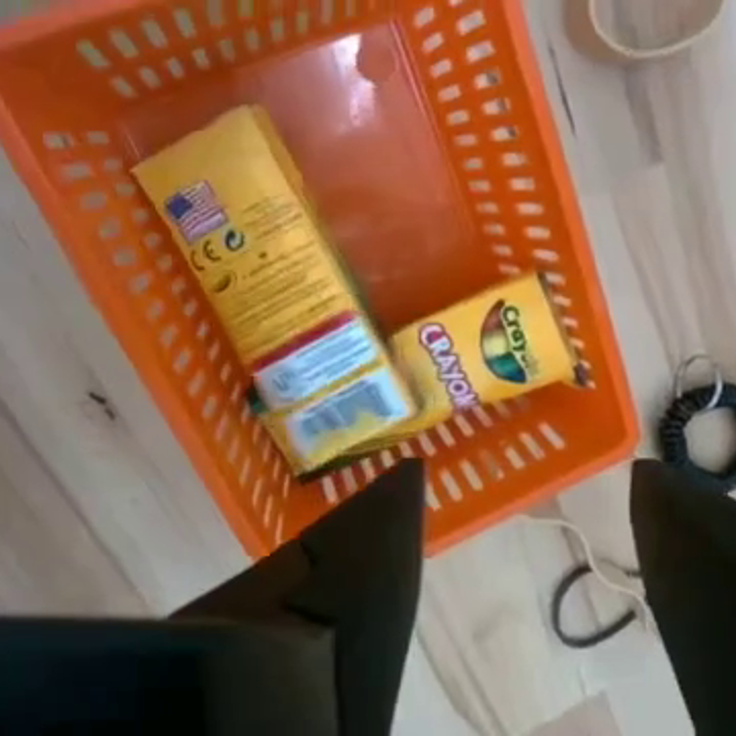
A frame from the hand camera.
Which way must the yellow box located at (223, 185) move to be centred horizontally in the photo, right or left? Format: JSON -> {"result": "right"}
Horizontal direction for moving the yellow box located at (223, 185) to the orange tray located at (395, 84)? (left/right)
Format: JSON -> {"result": "right"}
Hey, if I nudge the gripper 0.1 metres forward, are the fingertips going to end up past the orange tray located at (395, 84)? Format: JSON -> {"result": false}
